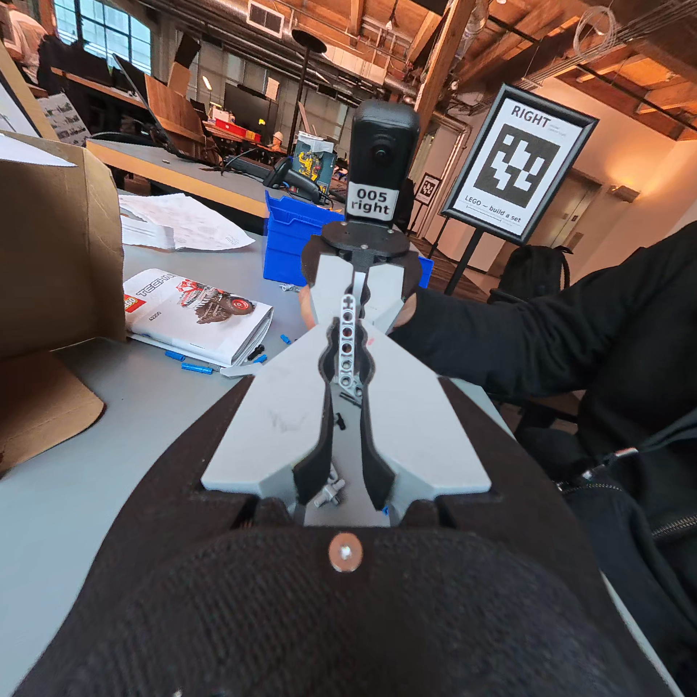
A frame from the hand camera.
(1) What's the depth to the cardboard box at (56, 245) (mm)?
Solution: About 188 mm.
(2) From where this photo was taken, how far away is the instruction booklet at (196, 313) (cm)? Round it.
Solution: It's 28 cm away.
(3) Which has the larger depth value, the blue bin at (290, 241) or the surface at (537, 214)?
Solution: Farther: the surface at (537, 214)
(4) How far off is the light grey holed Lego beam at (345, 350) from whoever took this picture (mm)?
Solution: About 136 mm from the camera.
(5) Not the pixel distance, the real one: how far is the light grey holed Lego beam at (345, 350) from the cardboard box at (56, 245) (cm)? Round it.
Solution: Best guess: 20 cm.
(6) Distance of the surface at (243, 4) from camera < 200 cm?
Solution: No.
